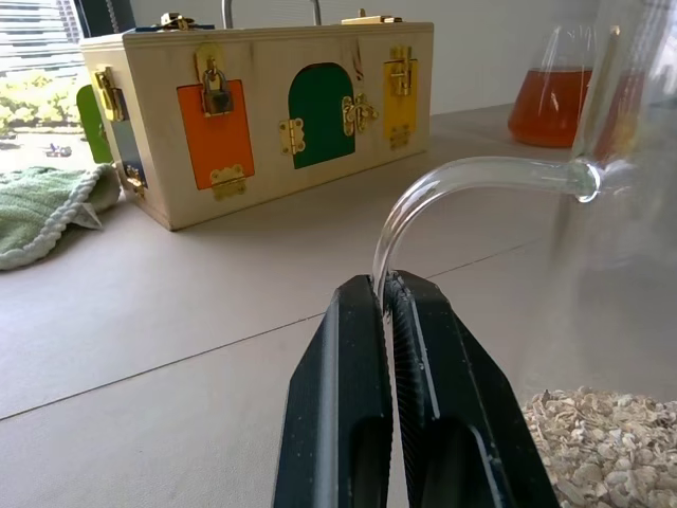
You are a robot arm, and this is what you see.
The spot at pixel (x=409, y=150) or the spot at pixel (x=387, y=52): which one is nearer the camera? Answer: The spot at pixel (x=387, y=52), I think.
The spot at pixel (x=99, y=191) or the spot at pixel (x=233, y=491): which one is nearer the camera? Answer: The spot at pixel (x=233, y=491), I think.
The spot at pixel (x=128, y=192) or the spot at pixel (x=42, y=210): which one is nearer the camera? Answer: The spot at pixel (x=42, y=210), I think.
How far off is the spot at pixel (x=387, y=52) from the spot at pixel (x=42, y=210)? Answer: My estimate is 0.320 m.
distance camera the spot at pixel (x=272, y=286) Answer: The spot at pixel (x=272, y=286) sits about 0.243 m away.
